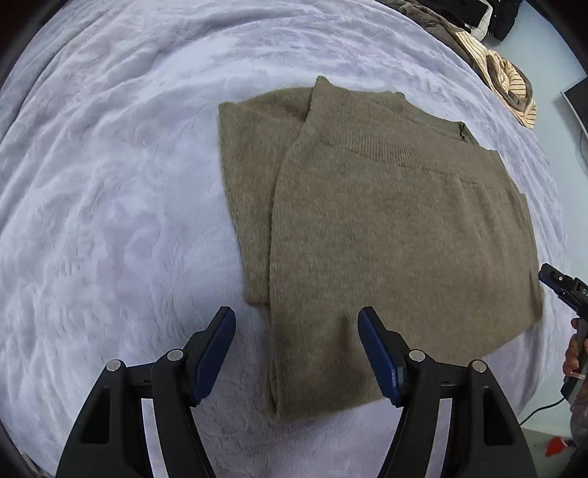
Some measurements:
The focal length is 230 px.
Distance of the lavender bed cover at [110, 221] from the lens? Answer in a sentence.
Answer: Looking through the camera, the lavender bed cover at [110, 221] is about 13.2 centimeters away.
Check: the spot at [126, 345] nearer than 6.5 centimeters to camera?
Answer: no
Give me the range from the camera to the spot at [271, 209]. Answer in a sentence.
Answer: The photo places the spot at [271, 209] at a depth of 15.4 centimeters.
